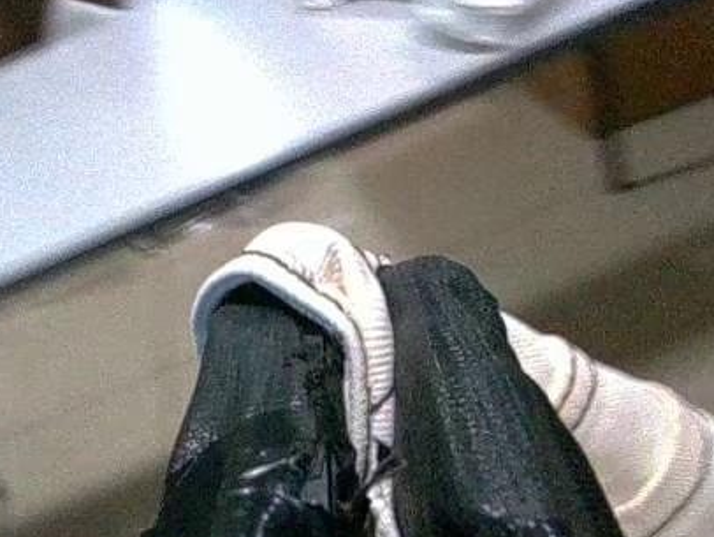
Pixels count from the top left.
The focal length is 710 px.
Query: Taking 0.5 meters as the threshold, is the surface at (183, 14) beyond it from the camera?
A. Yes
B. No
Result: A. Yes
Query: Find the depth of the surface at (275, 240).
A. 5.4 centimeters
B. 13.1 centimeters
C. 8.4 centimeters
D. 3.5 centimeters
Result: C. 8.4 centimeters
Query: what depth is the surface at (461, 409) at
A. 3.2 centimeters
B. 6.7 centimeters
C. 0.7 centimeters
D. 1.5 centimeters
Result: B. 6.7 centimeters
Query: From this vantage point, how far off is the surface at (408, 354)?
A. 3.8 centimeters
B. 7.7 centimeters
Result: B. 7.7 centimeters
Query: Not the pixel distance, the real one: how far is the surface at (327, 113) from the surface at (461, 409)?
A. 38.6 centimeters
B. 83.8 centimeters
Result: A. 38.6 centimeters
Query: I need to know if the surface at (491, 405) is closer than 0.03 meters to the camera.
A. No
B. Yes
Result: A. No
